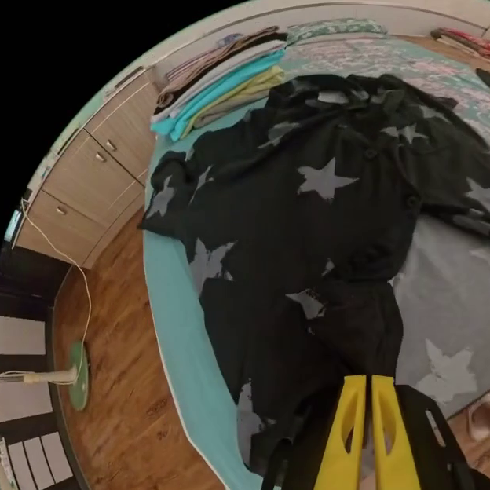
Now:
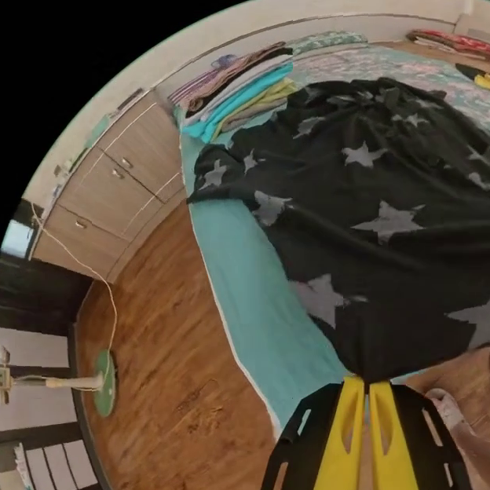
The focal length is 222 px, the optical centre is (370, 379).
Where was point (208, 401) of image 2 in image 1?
[176, 411]
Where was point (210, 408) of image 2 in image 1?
[179, 418]
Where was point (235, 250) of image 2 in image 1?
[179, 312]
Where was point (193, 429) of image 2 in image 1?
[162, 436]
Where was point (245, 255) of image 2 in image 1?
[188, 322]
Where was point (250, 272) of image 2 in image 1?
[193, 345]
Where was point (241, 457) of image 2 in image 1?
[209, 467]
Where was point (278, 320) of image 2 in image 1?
[223, 408]
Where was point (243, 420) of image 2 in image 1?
hidden
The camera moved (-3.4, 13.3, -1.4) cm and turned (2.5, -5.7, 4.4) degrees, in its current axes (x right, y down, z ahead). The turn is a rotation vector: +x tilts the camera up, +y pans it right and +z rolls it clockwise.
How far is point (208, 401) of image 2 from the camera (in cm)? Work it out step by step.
Match in image 1: (176, 411)
Lens distortion: too large to triangulate
Depth by eye: about 80.6 cm
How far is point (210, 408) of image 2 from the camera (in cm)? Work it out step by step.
Match in image 1: (179, 418)
Lens distortion: too large to triangulate
Depth by eye: about 80.7 cm
